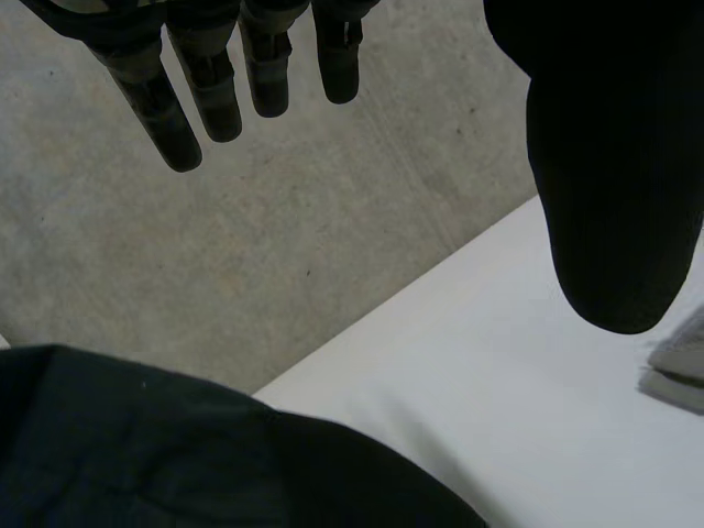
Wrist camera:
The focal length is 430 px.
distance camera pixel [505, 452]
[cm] The camera is 28 cm from pixel [505, 452].
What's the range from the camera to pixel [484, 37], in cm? Roughly 65 cm from the viewpoint.
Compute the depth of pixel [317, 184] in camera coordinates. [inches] Maybe 24 in.
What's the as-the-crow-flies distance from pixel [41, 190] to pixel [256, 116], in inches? approx 11 in
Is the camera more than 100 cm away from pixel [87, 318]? Nope
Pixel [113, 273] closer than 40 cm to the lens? Nope
